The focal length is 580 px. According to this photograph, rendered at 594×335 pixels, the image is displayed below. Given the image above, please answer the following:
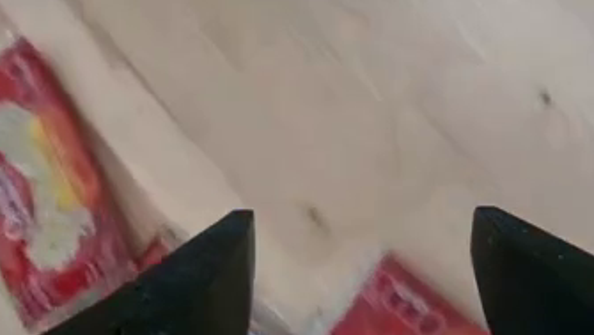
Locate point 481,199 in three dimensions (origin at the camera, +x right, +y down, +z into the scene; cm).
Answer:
(8.9, 1.5, 27.7)

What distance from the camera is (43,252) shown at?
36.2 centimetres

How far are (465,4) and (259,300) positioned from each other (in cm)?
19.0

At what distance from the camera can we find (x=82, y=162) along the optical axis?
0.347 meters

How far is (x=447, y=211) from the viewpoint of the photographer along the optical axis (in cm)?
28.3

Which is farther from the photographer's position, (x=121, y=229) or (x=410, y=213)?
(x=121, y=229)

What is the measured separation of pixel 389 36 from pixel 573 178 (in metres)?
0.110

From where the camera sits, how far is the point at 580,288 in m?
0.072

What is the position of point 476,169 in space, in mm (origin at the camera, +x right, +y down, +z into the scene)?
(86, 1, 276)

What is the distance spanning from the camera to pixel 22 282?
0.371 meters

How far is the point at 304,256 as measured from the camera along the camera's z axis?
12.32 inches

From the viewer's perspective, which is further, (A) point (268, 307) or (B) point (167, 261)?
(A) point (268, 307)

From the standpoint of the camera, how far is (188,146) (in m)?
0.334

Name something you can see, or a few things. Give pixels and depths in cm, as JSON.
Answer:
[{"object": "table", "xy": [360, 227], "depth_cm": 30.0}]

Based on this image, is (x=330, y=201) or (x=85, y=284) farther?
(x=85, y=284)

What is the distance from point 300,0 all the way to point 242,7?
35 millimetres

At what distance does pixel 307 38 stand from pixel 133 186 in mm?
140

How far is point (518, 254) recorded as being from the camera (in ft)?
0.284
